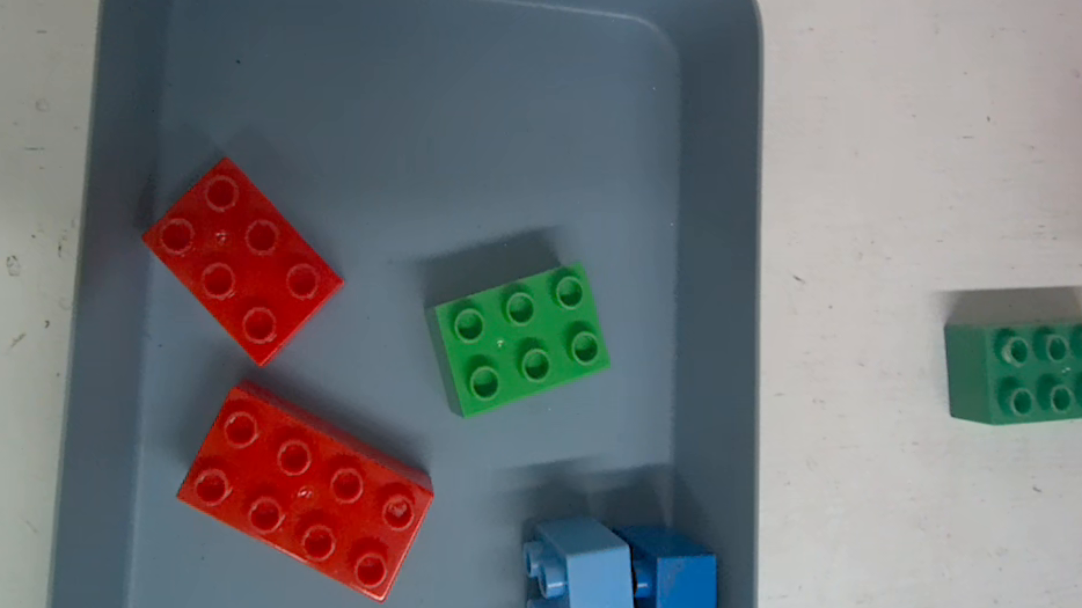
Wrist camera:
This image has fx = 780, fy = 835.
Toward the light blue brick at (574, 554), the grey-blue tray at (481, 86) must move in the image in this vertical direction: down.
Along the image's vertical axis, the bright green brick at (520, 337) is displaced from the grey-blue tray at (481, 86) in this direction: down.
